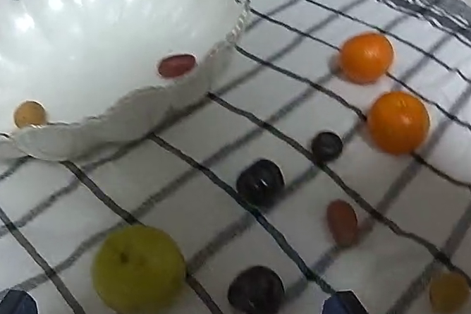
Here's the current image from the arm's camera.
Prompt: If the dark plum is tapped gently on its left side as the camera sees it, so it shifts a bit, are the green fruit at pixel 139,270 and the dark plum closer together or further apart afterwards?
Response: Further apart.

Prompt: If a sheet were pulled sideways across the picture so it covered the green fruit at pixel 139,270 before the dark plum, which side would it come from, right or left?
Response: Left.

